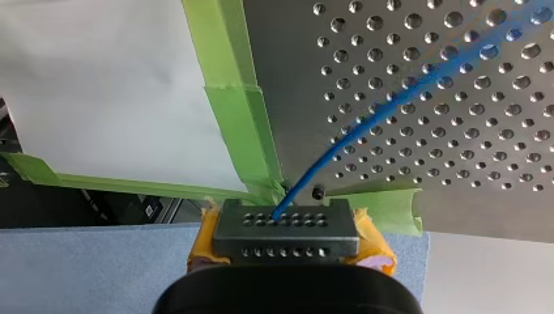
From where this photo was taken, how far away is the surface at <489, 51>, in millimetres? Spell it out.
two hundred sixteen millimetres
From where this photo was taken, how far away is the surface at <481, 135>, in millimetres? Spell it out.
two hundred fifty-nine millimetres
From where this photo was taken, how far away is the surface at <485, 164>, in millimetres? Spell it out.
two hundred seventy-eight millimetres
